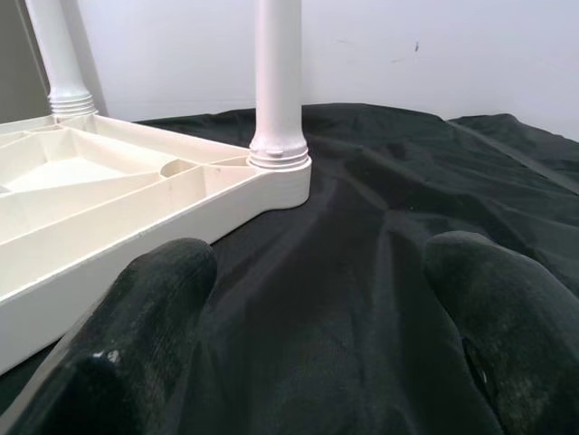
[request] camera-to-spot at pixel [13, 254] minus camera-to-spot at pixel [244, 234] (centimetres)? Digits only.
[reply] -6.5
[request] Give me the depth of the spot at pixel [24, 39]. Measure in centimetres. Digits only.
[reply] 47.3
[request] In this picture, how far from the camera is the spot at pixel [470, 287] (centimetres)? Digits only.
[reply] 7.9
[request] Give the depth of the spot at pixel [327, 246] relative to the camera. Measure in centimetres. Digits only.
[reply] 22.8
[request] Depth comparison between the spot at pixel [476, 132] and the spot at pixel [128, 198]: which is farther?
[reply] spot at pixel [476, 132]
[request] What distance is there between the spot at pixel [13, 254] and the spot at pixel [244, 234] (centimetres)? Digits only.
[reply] 12.7
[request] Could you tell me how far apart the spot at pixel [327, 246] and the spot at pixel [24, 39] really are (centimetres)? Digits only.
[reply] 50.8
